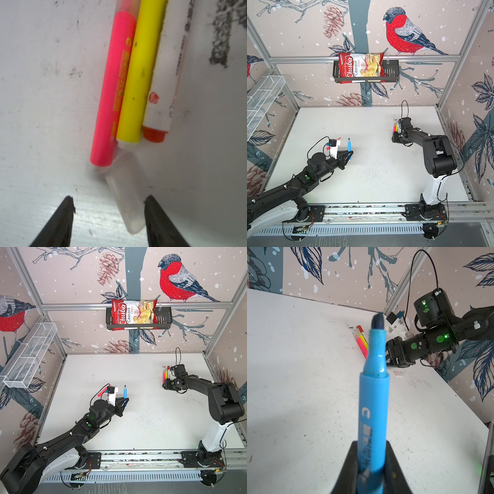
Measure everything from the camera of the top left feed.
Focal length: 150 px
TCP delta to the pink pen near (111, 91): Right by 0.3 centimeters / up by 5.9 centimeters / forward by 3.2 centimeters
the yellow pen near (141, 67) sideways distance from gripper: Right by 2.1 centimeters
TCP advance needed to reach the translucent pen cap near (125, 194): 1.1 centimeters
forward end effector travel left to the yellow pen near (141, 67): 3.2 centimeters
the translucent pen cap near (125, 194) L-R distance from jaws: Right by 1.2 centimeters
